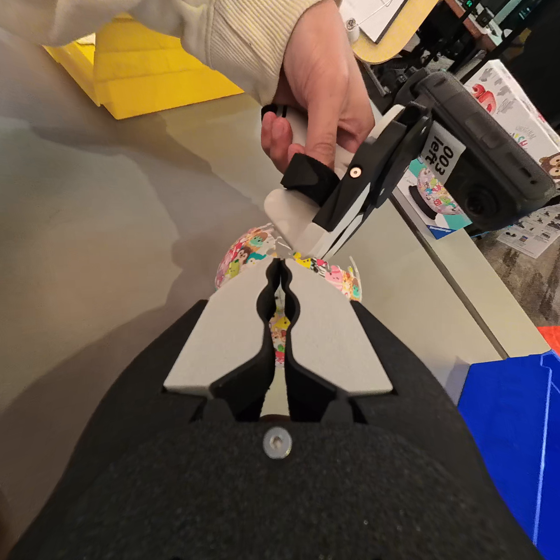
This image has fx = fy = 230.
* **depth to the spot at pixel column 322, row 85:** 15 cm
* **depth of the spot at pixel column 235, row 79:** 19 cm
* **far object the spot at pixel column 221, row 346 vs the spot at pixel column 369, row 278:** the spot at pixel column 369, row 278
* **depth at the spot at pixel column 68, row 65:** 24 cm
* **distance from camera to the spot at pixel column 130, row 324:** 22 cm
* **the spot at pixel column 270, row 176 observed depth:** 35 cm
